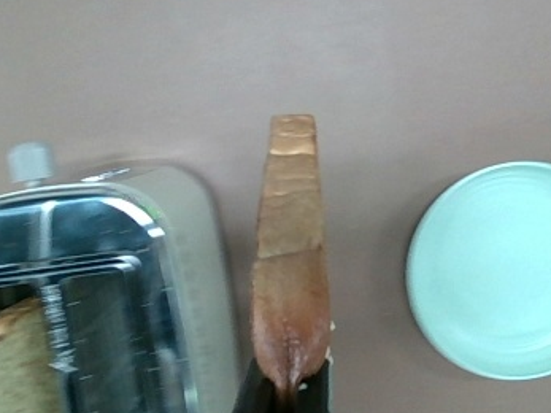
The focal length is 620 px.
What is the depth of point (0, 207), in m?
0.380
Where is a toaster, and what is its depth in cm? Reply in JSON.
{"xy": [118, 248], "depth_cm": 38.1}
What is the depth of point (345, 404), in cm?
58.0
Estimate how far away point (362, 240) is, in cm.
56.9
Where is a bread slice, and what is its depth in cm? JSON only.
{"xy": [0, 391], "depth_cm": 36.3}
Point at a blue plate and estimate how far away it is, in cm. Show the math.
Pixel: (520, 253)
Edges: (520, 162), (520, 378)
Size in pixels = 378 - 162 = 216 px
True size ≈ 19.9 cm
Distance from the camera = focal length · true size / size in pixels = 620 · 19.9 / 216 = 57.1 cm
